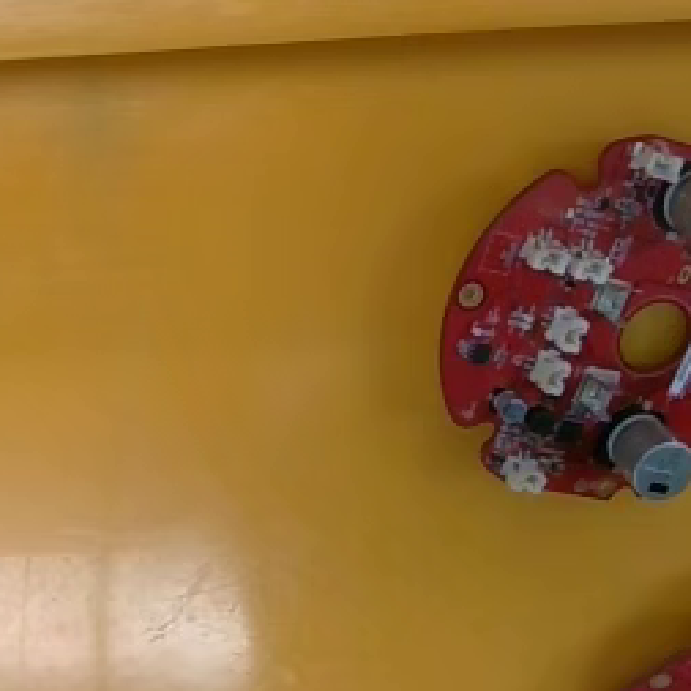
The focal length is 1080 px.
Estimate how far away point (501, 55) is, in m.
0.24
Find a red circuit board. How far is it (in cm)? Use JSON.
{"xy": [610, 249], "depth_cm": 24.6}
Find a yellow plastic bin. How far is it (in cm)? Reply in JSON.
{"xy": [66, 127], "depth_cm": 24.7}
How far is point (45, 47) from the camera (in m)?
0.18
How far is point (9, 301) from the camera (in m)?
0.26
